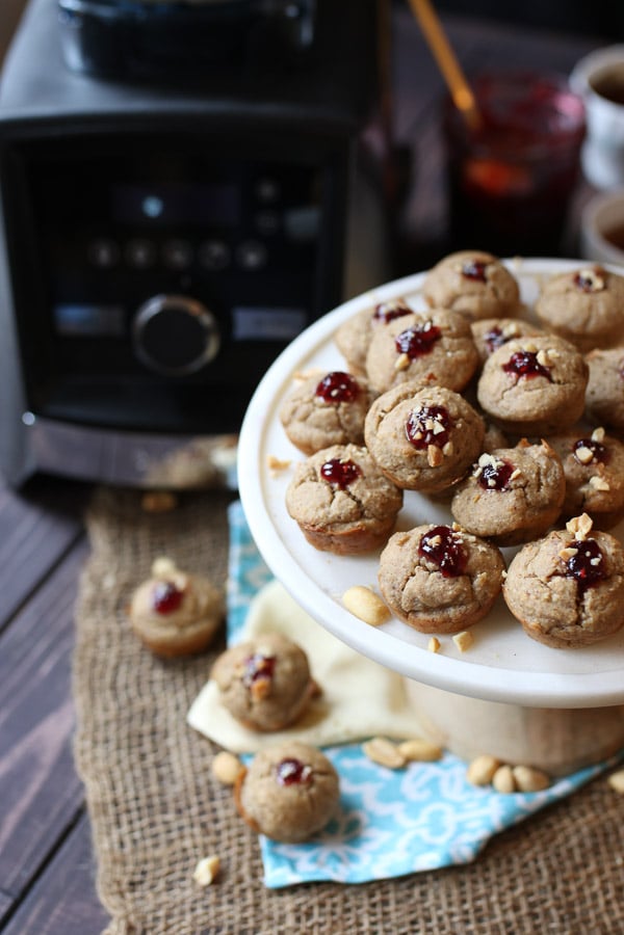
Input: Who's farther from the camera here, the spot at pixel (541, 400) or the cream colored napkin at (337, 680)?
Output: cream colored napkin at (337, 680)
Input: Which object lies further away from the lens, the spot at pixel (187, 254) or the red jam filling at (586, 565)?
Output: spot at pixel (187, 254)
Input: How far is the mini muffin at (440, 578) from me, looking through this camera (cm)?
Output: 55.7
